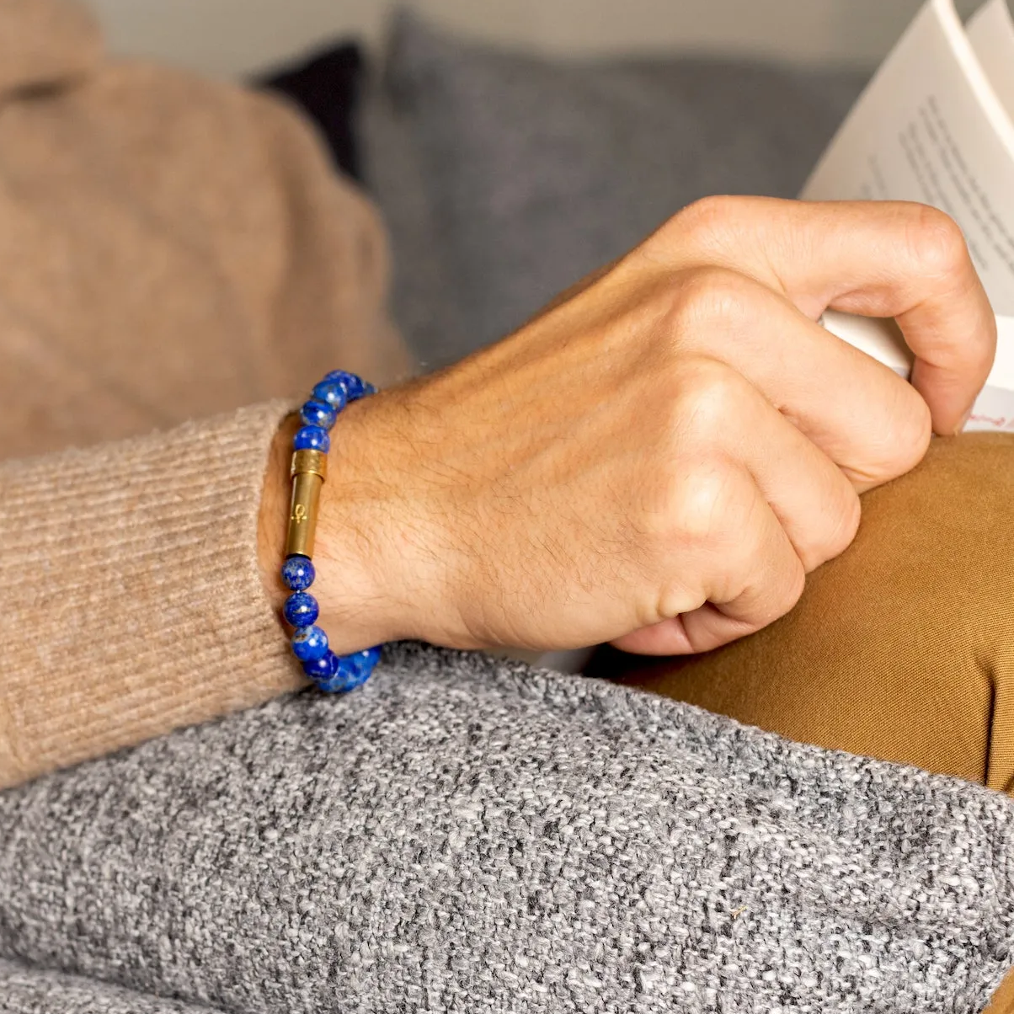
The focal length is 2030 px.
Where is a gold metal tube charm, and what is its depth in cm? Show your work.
Position in the image: (304, 501)
Endpoints: (299, 555), (311, 450)
Size in the image = √((311 − 299)² + (555 − 450)²) = 106 px
Real size ≈ 2.6 cm
Depth = focal length × real size / size in the image = 2030 × 2.6 / 106 = 49.8 cm
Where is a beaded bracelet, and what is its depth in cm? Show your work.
Position in the image: (306, 531)
Endpoints: (317, 385), (322, 691)
Size in the image = √((322 − 317)² + (691 − 385)²) = 306 px
Real size ≈ 7.6 cm
Depth = focal length × real size / size in the image = 2030 × 7.6 / 306 = 50.4 cm
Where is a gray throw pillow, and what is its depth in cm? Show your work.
Position in the image: (563, 163)
Endpoints: (385, 209), (859, 88)
Size in the image = √((859 − 385)² + (209 − 88)²) = 489 px
Real size ≈ 24.3 cm
Depth = focal length × real size / size in the image = 2030 × 24.3 / 489 = 100.9 cm
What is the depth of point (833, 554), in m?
0.492
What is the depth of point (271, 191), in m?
0.939
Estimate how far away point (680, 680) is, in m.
0.523
